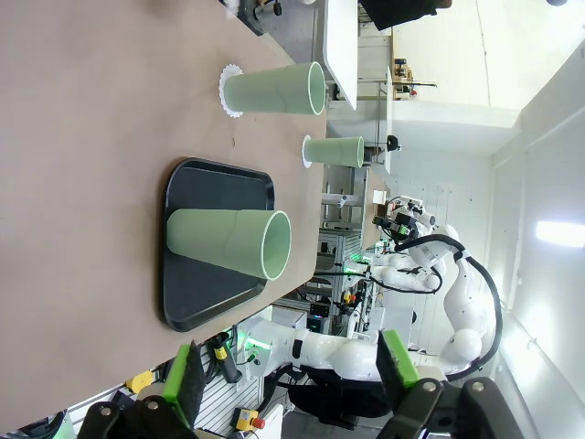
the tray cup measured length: 171 mm
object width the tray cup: 72 mm
